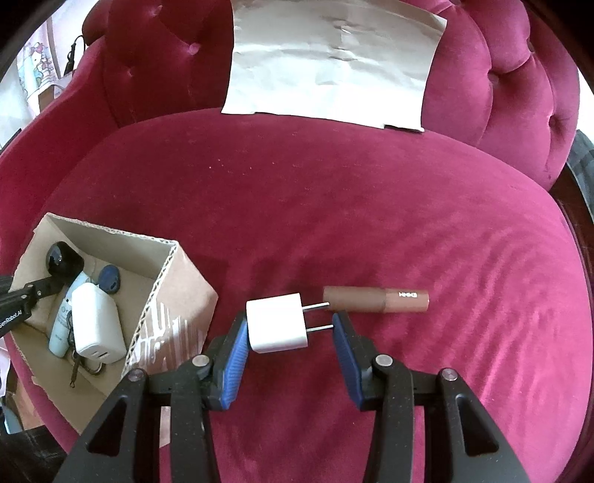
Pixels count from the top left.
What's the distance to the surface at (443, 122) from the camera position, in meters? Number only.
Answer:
0.265
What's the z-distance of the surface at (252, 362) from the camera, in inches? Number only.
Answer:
5.3
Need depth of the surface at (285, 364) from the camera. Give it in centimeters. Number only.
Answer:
13.3
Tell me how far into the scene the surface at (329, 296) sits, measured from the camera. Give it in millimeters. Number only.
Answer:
141
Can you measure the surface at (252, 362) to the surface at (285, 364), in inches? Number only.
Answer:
0.8
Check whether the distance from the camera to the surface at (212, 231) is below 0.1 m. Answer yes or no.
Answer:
No.
